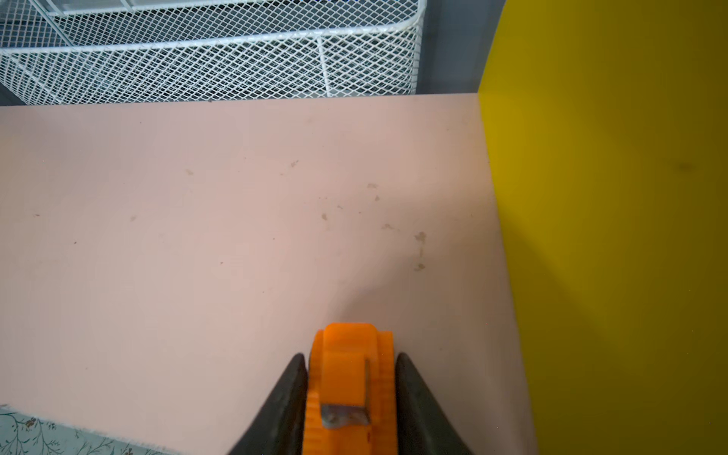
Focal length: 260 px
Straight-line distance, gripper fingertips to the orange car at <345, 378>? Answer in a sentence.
The straight-line distance between the gripper tips and the orange car at <345, 378> is 27 mm.
